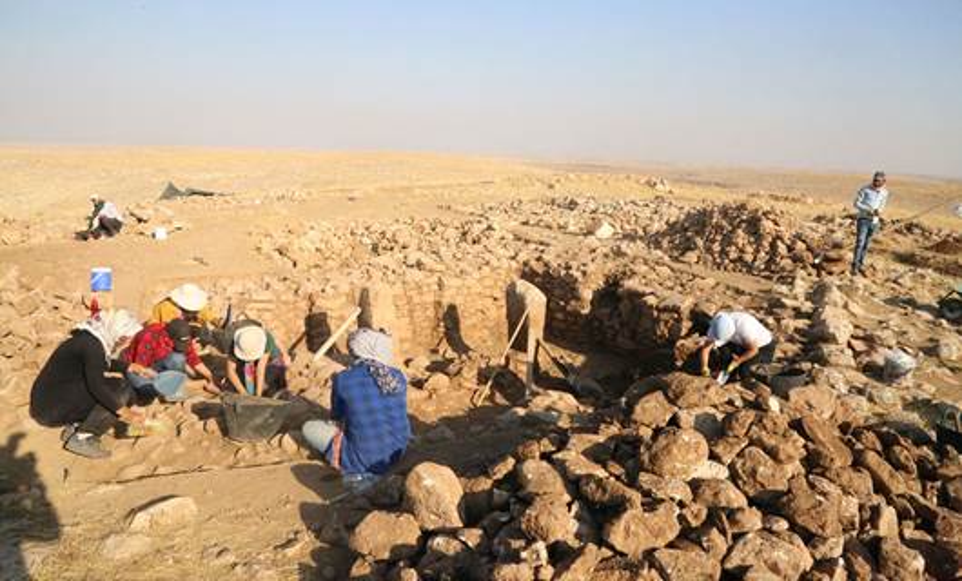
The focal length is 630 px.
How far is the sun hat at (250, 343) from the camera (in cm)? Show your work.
Edges: (250, 324), (250, 362)
Physical size ≈ 30.3 cm
Apparent size = 362 - 324 = 38 px
Depth = focal length × physical size / apparent size = 630 × 30.3 / 38 = 502.3 cm
